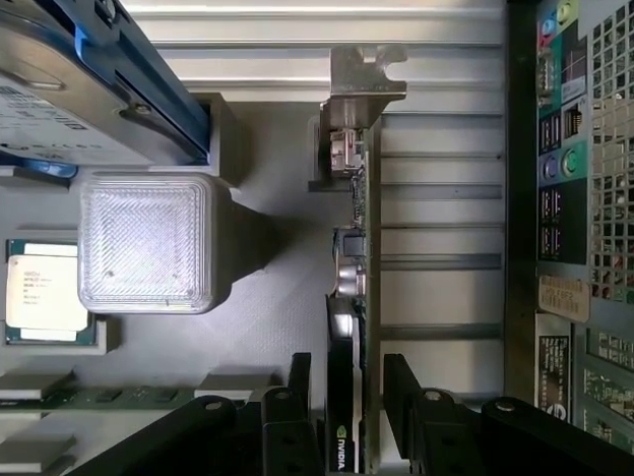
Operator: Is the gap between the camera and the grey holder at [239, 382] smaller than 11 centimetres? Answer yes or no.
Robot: no
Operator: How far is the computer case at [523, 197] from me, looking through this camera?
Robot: Around 20.1 centimetres.
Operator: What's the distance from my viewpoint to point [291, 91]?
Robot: That's 22.4 centimetres.
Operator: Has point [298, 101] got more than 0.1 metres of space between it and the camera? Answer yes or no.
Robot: yes
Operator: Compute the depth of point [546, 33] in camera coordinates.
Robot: About 19.2 centimetres.
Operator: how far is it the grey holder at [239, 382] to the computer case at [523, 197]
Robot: Just about 17.3 centimetres.
